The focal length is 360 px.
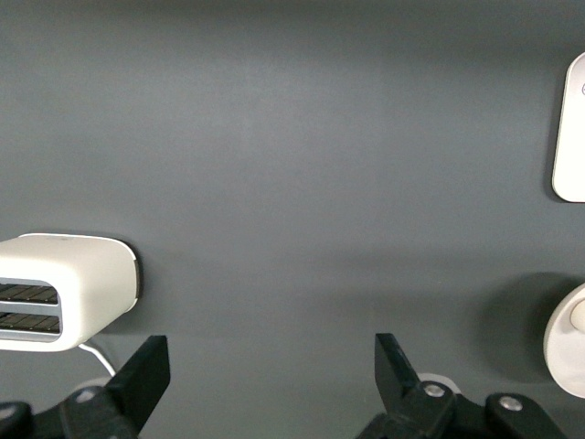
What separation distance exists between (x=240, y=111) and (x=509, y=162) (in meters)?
0.421

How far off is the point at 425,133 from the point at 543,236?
0.821 ft

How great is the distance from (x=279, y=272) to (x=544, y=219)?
1.404ft

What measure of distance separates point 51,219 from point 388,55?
2.007 feet

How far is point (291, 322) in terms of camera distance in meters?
0.607

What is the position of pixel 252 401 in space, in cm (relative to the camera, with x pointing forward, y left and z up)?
(63.9, 7.7, -32.3)

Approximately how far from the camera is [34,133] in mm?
579

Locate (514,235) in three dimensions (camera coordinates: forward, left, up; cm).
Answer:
(55.7, -34.7, -1.9)

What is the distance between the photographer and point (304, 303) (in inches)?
23.59

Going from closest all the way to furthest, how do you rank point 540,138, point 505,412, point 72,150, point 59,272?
point 505,412, point 59,272, point 540,138, point 72,150

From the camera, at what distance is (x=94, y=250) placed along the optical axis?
526 mm

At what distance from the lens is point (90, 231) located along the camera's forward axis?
602 millimetres

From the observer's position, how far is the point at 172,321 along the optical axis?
2.039ft

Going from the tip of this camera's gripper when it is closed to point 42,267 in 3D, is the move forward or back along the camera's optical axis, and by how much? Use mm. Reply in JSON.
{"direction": "forward", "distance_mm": 282}

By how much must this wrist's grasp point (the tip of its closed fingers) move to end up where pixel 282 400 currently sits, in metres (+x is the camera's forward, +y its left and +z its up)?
(0.470, 0.012, -0.255)

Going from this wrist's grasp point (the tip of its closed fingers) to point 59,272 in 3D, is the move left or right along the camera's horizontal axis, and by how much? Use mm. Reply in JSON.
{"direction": "left", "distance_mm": 289}

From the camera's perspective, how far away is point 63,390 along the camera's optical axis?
2.163 feet

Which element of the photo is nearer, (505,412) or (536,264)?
(505,412)

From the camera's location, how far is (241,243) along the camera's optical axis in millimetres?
589

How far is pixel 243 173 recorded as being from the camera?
568 mm

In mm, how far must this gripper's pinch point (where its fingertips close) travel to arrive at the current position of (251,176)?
430

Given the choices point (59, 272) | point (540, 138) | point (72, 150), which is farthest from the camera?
point (72, 150)

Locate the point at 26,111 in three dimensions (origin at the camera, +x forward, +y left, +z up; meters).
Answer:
(0.573, 0.440, 0.183)

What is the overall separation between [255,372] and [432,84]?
557 mm

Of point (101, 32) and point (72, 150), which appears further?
point (72, 150)

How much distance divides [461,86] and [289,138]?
26.8cm
